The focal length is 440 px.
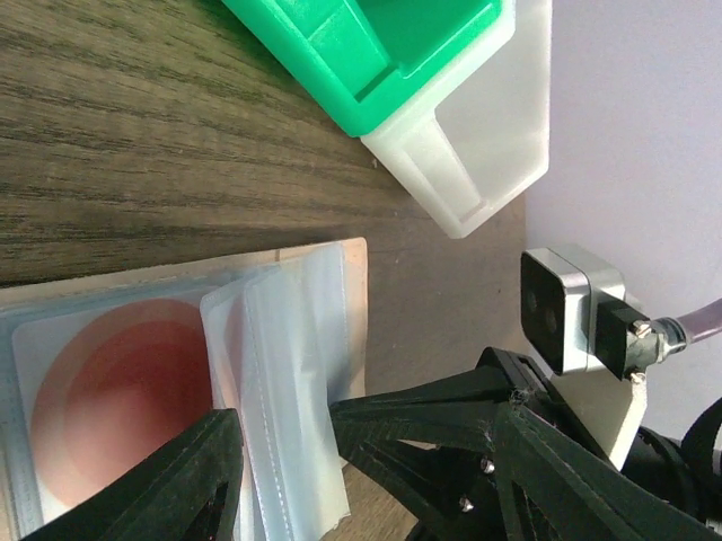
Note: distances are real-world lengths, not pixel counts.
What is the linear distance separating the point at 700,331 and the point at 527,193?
0.53 m

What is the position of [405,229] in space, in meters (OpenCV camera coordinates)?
(0.025, -0.028, 0.273)

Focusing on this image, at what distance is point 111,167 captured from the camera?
0.374 feet

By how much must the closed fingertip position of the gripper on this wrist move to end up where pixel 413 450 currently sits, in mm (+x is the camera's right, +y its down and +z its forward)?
(20, 42, 96)

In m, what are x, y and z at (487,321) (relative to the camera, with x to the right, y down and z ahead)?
(0.122, 0.047, 0.440)

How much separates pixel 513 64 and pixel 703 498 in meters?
0.24

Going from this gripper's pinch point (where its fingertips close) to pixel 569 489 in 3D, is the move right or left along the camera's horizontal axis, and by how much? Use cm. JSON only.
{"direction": "right", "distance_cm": 2.8}

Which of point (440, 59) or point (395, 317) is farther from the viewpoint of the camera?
point (395, 317)

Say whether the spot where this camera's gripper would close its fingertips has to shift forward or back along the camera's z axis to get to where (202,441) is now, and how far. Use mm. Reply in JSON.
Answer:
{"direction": "back", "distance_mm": 20}

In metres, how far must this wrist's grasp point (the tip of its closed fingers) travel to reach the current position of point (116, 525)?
0.05

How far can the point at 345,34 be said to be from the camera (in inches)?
5.35

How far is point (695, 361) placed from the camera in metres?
0.57

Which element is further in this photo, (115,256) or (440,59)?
(440,59)

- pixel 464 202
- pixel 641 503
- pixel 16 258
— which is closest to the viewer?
pixel 641 503

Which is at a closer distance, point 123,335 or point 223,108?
point 123,335

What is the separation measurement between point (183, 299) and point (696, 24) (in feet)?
2.30

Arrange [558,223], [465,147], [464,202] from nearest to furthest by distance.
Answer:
[464,202]
[465,147]
[558,223]

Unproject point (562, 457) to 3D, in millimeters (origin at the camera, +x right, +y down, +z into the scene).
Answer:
(30, 28, 67)

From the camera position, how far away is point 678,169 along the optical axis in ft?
1.84

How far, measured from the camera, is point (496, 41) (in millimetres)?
160

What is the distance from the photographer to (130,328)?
116mm

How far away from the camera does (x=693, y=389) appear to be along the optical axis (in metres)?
0.57

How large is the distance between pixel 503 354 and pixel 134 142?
0.18 m

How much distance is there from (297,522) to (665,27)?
704mm

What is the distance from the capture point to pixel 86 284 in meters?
0.11

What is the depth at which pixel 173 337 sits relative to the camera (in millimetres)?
126

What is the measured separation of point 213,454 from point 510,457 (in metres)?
0.06
